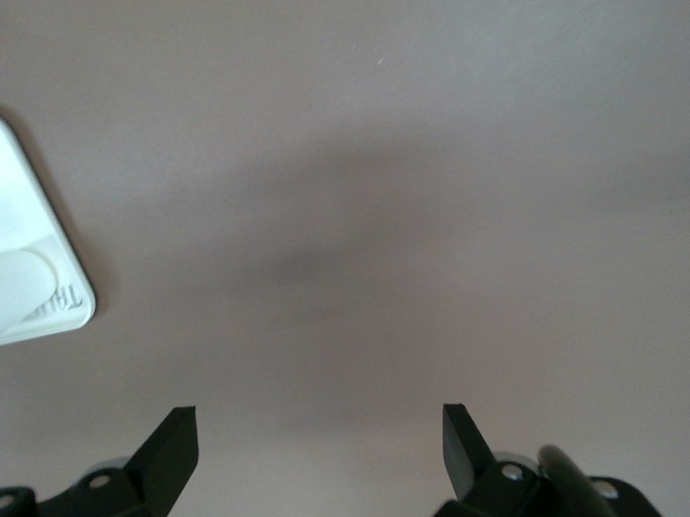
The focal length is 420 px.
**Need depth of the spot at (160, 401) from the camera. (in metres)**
0.456 m

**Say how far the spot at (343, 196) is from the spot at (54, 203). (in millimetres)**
279 mm

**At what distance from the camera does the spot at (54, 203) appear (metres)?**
0.392 m

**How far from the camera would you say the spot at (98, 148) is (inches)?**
14.4 in

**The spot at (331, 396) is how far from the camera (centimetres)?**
41.6 cm

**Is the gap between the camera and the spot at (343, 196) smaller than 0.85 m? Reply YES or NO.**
YES

